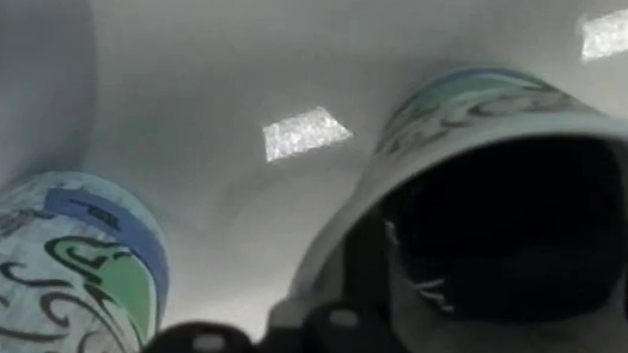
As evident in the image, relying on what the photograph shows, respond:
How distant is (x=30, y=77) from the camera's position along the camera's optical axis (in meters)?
0.250

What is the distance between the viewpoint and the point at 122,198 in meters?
0.252

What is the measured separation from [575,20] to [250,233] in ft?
0.365

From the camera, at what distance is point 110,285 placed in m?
0.208

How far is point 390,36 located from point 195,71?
0.055 meters

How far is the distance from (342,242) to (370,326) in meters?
0.033

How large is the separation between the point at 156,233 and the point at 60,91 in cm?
4.9

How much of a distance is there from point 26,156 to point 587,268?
0.530 ft

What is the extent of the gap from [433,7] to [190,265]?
105 mm

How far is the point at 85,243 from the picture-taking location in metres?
0.214

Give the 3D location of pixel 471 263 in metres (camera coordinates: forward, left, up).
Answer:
(0.243, -0.044, -0.024)

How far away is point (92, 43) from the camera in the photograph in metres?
0.246

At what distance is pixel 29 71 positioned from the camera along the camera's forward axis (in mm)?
249

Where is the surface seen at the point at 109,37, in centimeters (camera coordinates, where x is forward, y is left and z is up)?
(24.5, 5.6, 3.8)

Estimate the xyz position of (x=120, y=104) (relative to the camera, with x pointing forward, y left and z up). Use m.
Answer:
(0.251, 0.055, 0.020)

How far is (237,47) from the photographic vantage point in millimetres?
243

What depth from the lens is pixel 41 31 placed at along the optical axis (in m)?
0.245

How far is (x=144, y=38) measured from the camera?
0.244 m
